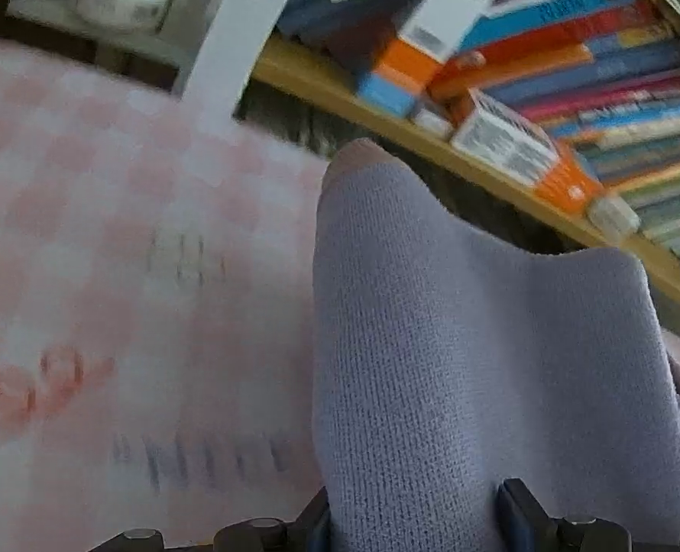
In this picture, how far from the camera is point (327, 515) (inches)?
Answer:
I'd say 4.5 inches.
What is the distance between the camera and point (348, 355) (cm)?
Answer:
The camera is 13.6 centimetres from point (348, 355).
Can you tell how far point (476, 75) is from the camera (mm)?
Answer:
That's 448 millimetres.
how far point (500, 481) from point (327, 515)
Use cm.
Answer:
Roughly 4.3 centimetres in a straight line.
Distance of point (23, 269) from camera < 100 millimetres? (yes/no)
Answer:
No.
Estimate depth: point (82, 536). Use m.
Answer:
Somewhere near 0.161 metres.
